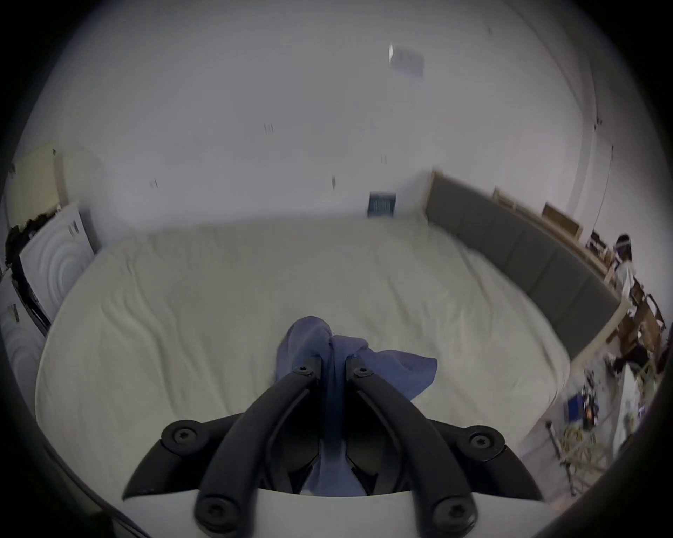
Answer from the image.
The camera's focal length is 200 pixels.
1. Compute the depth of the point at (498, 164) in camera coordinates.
Depth: 1.133 m.
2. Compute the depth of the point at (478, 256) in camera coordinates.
Depth: 0.745 m.
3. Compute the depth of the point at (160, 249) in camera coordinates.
Depth: 0.637 m.
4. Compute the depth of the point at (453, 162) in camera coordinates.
Depth: 1.064 m.
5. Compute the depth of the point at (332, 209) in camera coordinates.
Depth: 1.080 m.
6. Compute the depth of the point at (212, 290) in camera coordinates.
Depth: 0.505 m.
